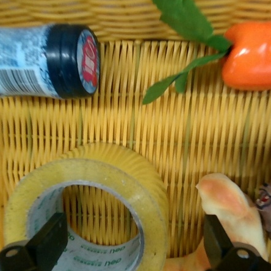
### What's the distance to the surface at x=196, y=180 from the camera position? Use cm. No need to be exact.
roughly 19 cm

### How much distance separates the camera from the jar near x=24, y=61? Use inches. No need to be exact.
roughly 6 in

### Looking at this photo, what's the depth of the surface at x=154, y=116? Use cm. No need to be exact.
roughly 19 cm

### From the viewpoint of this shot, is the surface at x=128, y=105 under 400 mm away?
yes

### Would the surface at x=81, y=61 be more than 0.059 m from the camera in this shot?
yes

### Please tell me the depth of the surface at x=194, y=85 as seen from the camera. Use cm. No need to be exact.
roughly 17 cm

